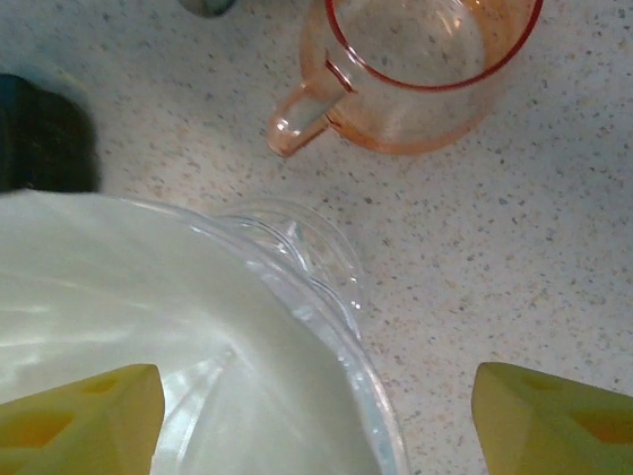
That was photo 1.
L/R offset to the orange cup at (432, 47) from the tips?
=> 2.5 inches right.
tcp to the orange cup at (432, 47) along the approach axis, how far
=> The orange cup at (432, 47) is 7.2 inches ahead.
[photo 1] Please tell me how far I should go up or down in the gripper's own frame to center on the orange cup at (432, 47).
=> Looks like 2.0 inches up.
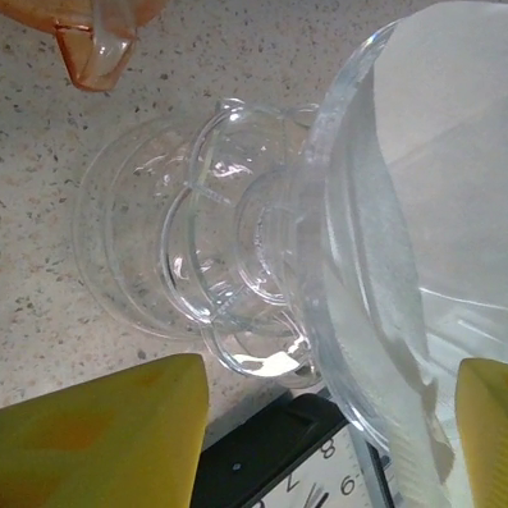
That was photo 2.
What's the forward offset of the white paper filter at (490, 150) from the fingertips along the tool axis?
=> About 2.5 inches along the axis.
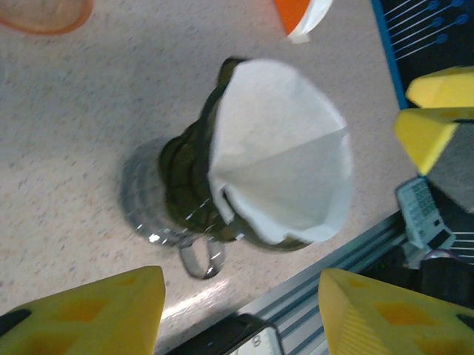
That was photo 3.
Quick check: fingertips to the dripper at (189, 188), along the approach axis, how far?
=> About 4.5 inches.
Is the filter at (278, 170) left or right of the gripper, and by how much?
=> About 0.9 inches right.
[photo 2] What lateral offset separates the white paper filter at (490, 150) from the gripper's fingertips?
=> Estimate: 1.7 inches right.
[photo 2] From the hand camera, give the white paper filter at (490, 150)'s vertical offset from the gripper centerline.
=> Nudge it 0.9 inches up.
